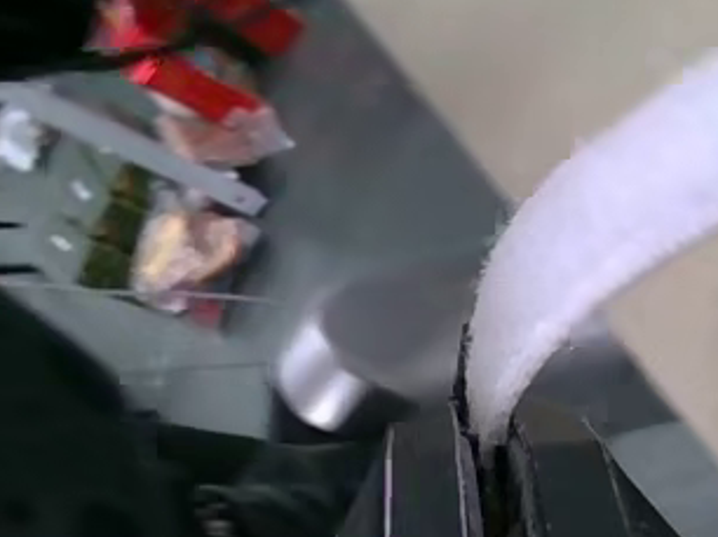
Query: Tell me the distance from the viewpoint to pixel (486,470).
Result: 0.081 metres
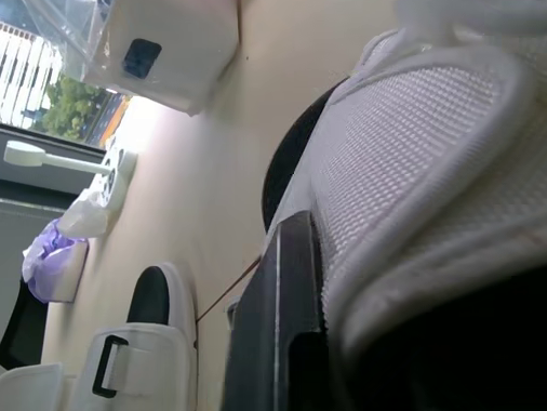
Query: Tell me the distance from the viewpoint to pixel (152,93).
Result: 0.394 metres
